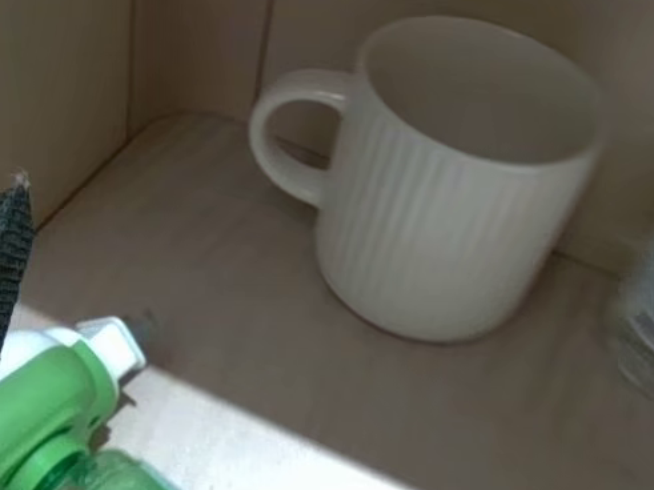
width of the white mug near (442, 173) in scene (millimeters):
119
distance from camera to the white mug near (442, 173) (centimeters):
28.5
